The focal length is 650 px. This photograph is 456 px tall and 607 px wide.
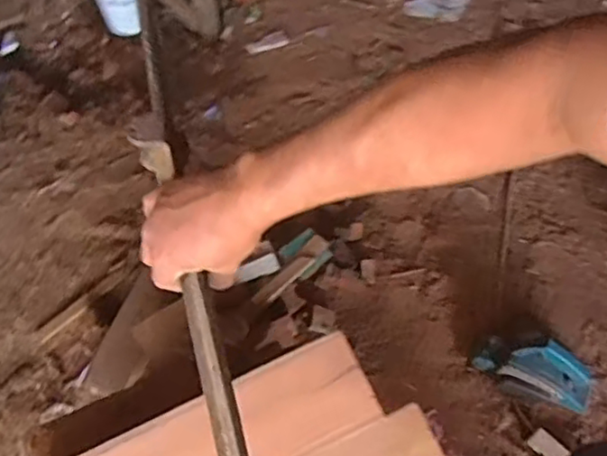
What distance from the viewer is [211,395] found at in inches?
21.29

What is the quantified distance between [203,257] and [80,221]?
1557 millimetres

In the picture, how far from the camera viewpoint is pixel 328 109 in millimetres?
1957

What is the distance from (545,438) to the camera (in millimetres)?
1368

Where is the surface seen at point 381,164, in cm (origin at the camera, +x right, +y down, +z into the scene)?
(5.3, -4.3, 43.6)

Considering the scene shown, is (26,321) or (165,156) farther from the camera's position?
(26,321)

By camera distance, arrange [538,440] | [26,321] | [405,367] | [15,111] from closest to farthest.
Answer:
[538,440], [405,367], [26,321], [15,111]

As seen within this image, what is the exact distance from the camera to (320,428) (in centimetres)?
67.8

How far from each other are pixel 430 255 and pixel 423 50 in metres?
0.831

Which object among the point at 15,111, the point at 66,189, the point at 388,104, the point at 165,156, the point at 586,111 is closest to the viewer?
the point at 586,111

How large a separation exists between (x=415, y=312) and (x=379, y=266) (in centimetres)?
15.6

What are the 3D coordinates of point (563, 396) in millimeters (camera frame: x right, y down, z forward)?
(582, 378, 1409)

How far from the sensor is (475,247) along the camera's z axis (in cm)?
171.0

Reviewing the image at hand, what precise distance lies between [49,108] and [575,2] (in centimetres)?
182.4

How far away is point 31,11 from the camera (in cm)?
261.6

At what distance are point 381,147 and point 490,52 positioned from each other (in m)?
0.090

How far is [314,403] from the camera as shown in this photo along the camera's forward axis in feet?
2.260

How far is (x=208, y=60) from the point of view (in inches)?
87.05

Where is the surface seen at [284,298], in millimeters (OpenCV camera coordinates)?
(-47, 177, 1626)

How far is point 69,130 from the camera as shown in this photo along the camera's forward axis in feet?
7.164

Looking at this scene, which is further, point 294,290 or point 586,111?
point 294,290

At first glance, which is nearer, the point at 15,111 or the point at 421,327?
the point at 421,327

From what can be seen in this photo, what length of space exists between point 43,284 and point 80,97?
0.805m
